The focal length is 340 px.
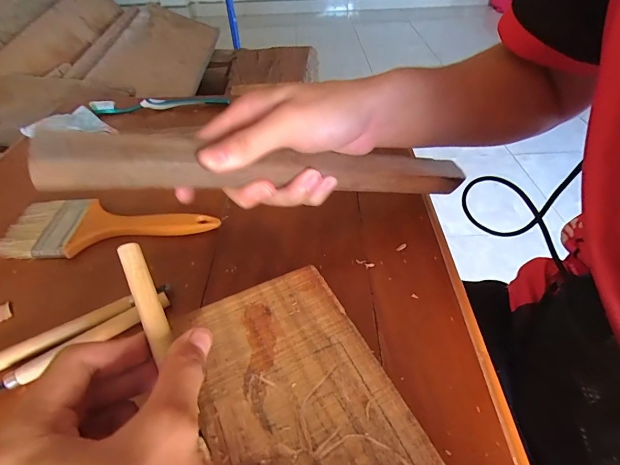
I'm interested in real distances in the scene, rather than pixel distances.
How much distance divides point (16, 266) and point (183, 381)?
252mm

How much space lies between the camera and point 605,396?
23.8 cm

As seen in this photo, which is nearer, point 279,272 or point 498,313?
point 279,272

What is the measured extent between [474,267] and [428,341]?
1.042 m

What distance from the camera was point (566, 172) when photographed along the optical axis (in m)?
1.254

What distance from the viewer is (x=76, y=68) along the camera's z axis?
3.824 ft

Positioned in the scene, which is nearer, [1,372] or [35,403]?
[35,403]

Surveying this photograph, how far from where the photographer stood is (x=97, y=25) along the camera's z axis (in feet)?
5.098

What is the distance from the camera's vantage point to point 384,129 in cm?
27.0

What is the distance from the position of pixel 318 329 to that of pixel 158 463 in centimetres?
10.9

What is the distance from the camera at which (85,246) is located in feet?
1.008

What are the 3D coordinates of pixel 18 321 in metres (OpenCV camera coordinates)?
(-0.224, 0.069, 0.265)

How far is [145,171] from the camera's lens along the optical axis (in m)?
0.210

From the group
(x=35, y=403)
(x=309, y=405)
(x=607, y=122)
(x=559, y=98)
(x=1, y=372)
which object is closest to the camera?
(x=35, y=403)

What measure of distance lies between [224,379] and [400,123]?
0.737ft

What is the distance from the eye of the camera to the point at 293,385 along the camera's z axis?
0.184m

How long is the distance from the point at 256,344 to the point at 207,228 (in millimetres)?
149

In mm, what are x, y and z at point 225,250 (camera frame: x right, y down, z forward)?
(-75, 16, 306)

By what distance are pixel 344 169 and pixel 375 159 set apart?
34 mm

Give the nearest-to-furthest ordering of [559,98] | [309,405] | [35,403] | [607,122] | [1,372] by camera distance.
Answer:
[35,403], [309,405], [607,122], [1,372], [559,98]

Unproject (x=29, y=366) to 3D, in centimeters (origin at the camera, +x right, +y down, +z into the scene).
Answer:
(-18.5, 8.8, 22.7)

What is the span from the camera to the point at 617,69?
197 mm

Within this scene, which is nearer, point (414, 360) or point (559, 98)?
point (414, 360)
